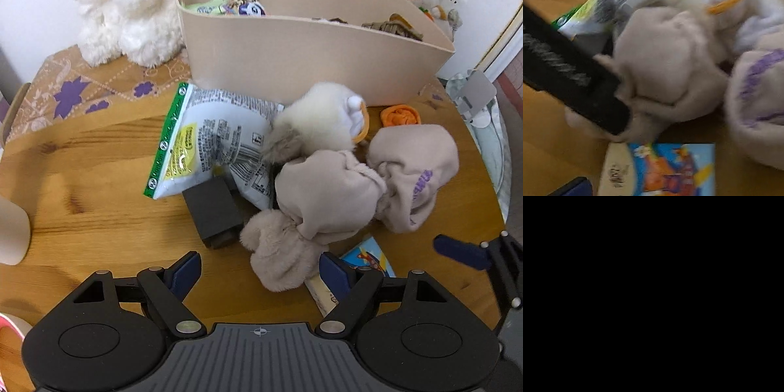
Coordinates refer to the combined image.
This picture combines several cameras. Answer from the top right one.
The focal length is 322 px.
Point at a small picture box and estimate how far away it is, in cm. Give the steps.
Position in the image: (658, 182)
Edges: (598, 183), (715, 185)
Apparent size = √((715 - 598)² + (185 - 183)²) = 117 px
Actual size ≈ 6.6 cm
Distance = focal length × actual size / apparent size = 322 × 6.6 / 117 = 18.2 cm
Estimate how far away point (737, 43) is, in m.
0.224
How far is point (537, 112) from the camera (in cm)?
23.8
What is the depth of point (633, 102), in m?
0.189
